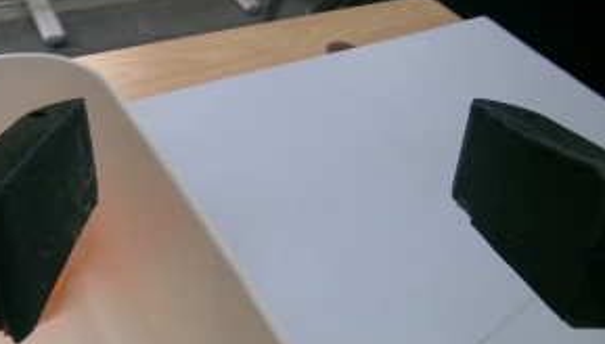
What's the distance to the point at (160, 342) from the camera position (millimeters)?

227 mm

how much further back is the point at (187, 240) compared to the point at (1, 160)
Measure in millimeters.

88 mm

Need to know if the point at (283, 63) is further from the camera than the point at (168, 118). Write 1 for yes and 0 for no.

1

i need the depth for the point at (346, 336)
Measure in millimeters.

294 mm

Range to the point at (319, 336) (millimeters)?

289 mm

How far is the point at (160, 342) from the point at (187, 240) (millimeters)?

101 mm

